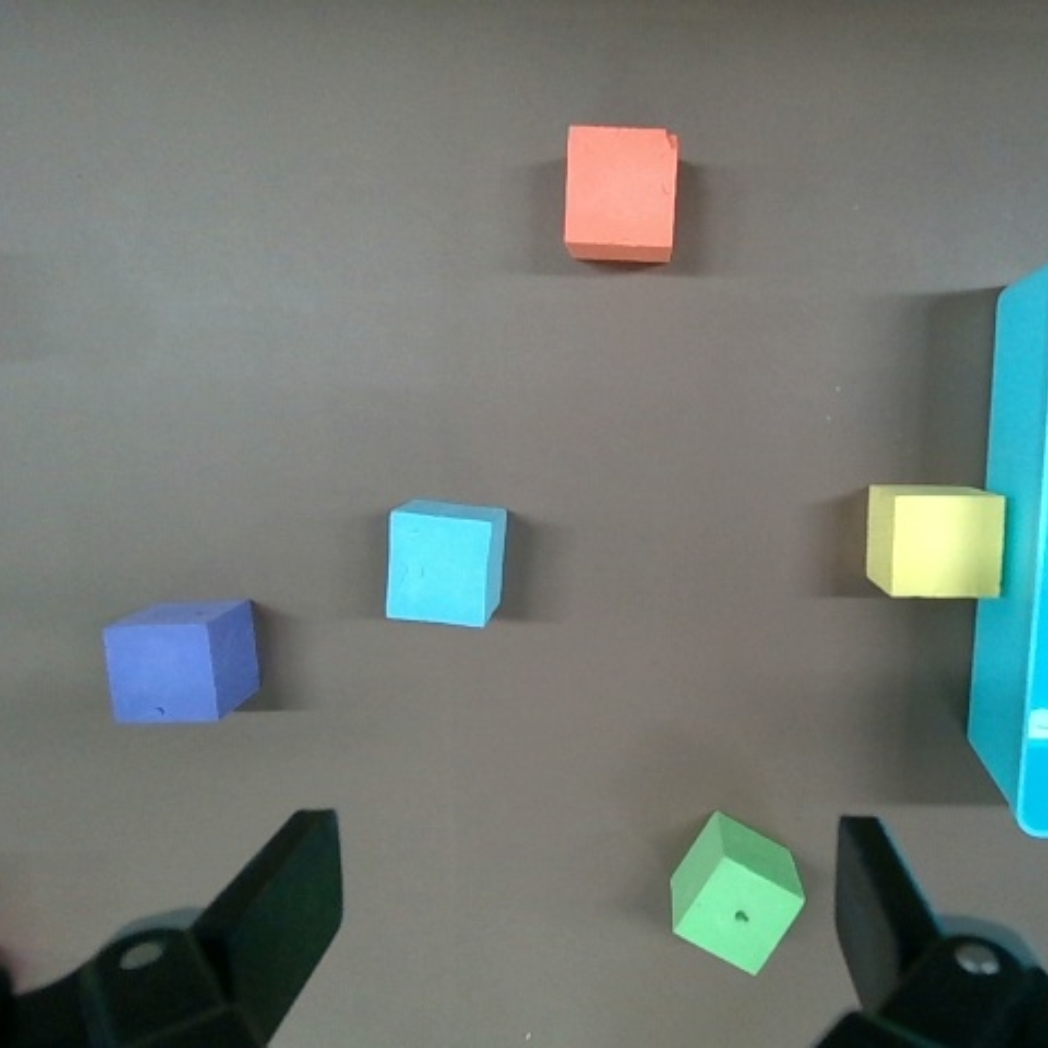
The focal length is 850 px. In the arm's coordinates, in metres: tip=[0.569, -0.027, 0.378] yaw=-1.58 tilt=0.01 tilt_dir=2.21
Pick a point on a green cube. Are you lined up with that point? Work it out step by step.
Green cube: at (736, 885)
Where the gripper would land: (631, 549)
Gap right in the picture: about 0.063 m
Gap up in the picture: about -0.200 m
Picture right, in the arm's axes = (cos(yaw), sin(yaw)) = (cos(-1.58), sin(-1.58)) = (-0.009, -1.000)
Picture up, in the arm's axes = (-sin(yaw), cos(yaw)) = (1.000, -0.009)
Move = gap right * picture right + gap up * picture up = 0.063 * (-0.009, -1.000) + (-0.200) * (1.000, -0.009) = (-0.201, -0.061) m
New position = tip + move = (0.569, -0.027) + (-0.201, -0.061) = (0.368, -0.088) m
Distance to move = sqrt((-0.201)^2 + (-0.061)^2) = 0.210 m
Lined up (within 0.02 m)? 0.210 >= 0.02, so no
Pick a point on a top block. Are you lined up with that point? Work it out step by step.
Top block: at (618, 191)
Where the gripper would land: (631, 549)
Gap right in the picture: about -0.003 m
Gap up in the picture: about 0.205 m
Picture right, in the arm's axes = (cos(yaw), sin(yaw)) = (cos(-1.58), sin(-1.58)) = (-0.009, -1.000)
Picture up, in the arm's axes = (-sin(yaw), cos(yaw)) = (1.000, -0.009)
Move = gap right * picture right + gap up * picture up = -0.003 * (-0.009, -1.000) + 0.205 * (1.000, -0.009) = (0.205, 0.001) m
New position = tip + move = (0.569, -0.027) + (0.205, 0.001) = (0.774, -0.026) m
Distance to move = sqrt(0.205^2 + 0.001^2) = 0.205 m
Lined up (within 0.02 m)? 0.205 >= 0.02, so no
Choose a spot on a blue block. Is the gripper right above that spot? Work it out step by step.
Blue block: at (182, 660)
Where the gripper would land: (631, 549)
Gap right in the picture: about -0.264 m
Gap up in the picture: about -0.054 m
Picture right, in the arm's axes = (cos(yaw), sin(yaw)) = (cos(-1.58), sin(-1.58)) = (-0.009, -1.000)
Picture up, in the arm's axes = (-sin(yaw), cos(yaw)) = (1.000, -0.009)
Move = gap right * picture right + gap up * picture up = -0.264 * (-0.009, -1.000) + (-0.054) * (1.000, -0.009) = (-0.052, 0.264) m
New position = tip + move = (0.569, -0.027) + (-0.052, 0.264) = (0.517, 0.237) m
Distance to move = sqrt((-0.052)^2 + 0.264^2) = 0.269 m
Lined up (within 0.02 m)? 0.269 >= 0.02, so no
